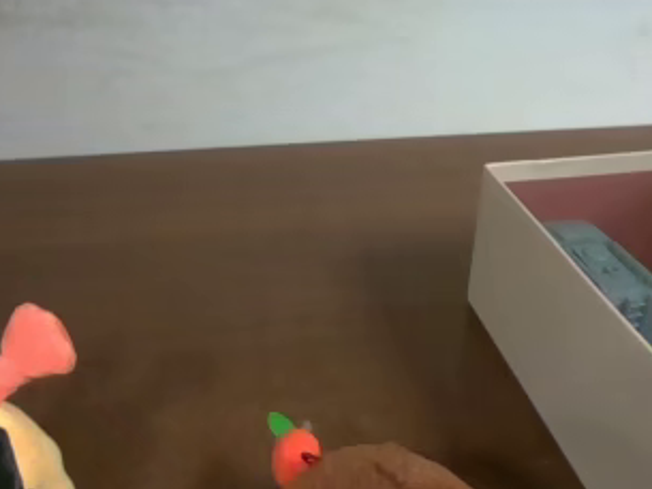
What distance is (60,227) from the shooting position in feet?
1.65

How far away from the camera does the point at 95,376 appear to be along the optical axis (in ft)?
1.22

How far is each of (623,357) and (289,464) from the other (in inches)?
5.22

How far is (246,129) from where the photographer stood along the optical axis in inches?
24.47

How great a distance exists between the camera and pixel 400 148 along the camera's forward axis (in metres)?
0.62

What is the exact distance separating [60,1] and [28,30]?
0.04 metres

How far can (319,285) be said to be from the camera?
1.452ft

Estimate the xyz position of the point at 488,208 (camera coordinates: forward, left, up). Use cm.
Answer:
(37.9, -9.0, 2.0)

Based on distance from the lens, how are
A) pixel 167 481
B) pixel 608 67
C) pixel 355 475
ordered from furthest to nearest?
pixel 608 67 > pixel 167 481 > pixel 355 475

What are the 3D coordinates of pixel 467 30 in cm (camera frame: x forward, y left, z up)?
(60.4, -12.6, 19.0)

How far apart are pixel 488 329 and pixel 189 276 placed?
0.19 m

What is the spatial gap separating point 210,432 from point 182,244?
179mm

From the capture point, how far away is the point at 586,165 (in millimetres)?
387

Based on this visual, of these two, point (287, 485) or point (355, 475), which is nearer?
point (355, 475)

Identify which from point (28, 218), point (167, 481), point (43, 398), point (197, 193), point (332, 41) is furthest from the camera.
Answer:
point (332, 41)

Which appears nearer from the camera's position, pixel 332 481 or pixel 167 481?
pixel 332 481

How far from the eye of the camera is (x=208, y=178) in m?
0.57

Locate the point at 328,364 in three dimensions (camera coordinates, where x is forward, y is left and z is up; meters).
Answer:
(0.379, -0.002, -0.064)

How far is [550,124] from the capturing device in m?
0.67

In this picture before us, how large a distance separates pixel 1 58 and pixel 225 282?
0.29m

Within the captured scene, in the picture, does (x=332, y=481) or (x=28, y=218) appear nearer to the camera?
(x=332, y=481)

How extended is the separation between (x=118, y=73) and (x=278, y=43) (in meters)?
0.14

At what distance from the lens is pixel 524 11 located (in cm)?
60.2
